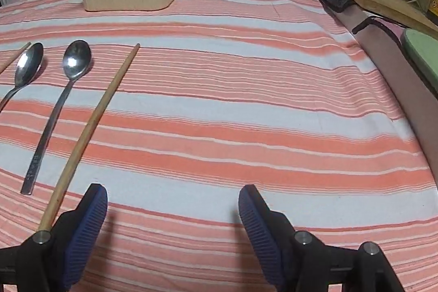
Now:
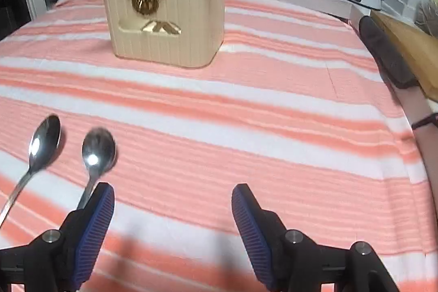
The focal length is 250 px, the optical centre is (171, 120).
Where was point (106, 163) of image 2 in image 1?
[83, 65]
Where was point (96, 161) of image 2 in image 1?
[74, 63]
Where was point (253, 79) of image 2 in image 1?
[206, 12]
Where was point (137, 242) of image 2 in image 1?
[114, 112]
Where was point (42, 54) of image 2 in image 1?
[19, 20]
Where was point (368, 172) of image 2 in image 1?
[317, 62]
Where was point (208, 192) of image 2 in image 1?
[172, 74]
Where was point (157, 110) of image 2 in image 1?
[125, 34]
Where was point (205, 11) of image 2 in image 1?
out of view
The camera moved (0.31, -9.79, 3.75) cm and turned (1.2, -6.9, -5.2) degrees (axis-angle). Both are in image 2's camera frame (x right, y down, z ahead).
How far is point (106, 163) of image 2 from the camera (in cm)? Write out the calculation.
Same point in image 1: (83, 65)
Lens distortion: too large to triangulate
Depth by eye ≈ 21.9 cm
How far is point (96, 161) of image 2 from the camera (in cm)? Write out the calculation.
Same point in image 1: (74, 63)
Lens distortion: too large to triangulate
Depth by eye ≈ 21.7 cm
